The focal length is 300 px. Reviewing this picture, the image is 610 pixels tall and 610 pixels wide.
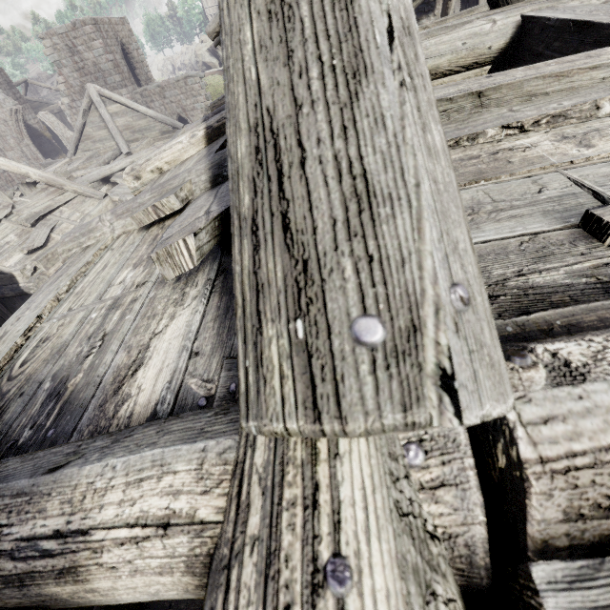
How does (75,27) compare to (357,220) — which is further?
(75,27)

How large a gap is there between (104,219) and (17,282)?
10085 mm

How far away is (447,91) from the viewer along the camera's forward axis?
6.14 ft

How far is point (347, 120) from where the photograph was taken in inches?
17.2

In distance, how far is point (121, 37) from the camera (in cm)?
2458

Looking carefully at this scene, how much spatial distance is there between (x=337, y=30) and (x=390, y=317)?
0.46m

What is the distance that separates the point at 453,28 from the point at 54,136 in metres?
49.1

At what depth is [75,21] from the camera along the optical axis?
21422 millimetres

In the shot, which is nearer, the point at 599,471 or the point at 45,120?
the point at 599,471

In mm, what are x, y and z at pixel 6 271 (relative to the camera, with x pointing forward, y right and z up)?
(9375, -9185, 1040)

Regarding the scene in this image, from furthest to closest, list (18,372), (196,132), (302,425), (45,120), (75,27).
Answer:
(45,120) > (75,27) > (196,132) > (18,372) > (302,425)

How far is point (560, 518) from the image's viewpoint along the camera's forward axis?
0.41m

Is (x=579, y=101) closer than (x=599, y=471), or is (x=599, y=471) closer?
(x=599, y=471)

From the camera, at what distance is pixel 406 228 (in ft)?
1.31

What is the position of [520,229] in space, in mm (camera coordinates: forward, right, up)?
(1104, 781, 274)

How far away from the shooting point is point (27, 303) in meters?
2.18

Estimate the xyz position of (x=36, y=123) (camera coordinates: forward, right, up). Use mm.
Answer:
(30266, -26624, 18018)

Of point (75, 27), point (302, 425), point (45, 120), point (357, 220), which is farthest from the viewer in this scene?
point (45, 120)

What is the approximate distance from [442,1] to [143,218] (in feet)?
53.5

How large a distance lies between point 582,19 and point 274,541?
4281mm

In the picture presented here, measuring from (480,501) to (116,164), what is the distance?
61.5 feet

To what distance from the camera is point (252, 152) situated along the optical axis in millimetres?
491

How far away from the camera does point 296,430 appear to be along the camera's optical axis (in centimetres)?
38
